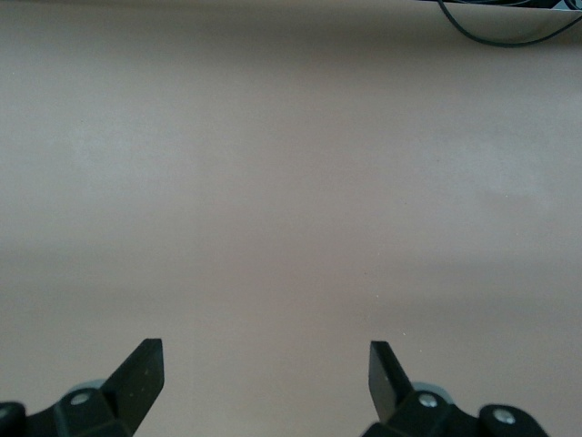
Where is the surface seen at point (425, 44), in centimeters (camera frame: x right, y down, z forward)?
(20.6, -27.5, 54.6)

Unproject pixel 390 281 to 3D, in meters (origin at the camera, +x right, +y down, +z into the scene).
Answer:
(0.158, 0.101, 0.573)

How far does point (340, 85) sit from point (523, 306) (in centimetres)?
46.8

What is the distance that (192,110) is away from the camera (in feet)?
1.816

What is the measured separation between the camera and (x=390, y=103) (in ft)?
1.814

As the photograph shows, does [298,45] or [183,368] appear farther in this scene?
[183,368]

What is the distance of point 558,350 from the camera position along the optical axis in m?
0.581

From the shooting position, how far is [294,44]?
1.791 ft

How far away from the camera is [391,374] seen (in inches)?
4.69

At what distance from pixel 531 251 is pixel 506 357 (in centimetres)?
18.1

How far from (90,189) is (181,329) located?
270 millimetres

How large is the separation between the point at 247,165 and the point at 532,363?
0.575 meters

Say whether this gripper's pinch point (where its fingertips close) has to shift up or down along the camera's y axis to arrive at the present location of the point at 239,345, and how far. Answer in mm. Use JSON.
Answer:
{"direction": "down", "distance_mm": 148}

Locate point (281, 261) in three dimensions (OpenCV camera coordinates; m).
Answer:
(-0.019, 0.068, 0.571)

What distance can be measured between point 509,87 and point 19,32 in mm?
772

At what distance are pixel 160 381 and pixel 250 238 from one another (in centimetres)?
42.4

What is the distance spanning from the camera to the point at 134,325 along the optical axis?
22.80 inches

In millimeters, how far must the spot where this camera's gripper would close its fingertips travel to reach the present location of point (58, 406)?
85

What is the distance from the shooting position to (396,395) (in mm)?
113

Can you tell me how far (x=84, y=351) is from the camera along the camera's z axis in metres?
0.582

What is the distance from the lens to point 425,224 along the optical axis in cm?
56.7

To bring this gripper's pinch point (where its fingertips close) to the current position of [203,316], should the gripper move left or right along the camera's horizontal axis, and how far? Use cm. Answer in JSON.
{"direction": "left", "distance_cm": 13.7}

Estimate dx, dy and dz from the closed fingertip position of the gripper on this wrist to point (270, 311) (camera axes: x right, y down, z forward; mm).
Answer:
(-27, 91, 413)
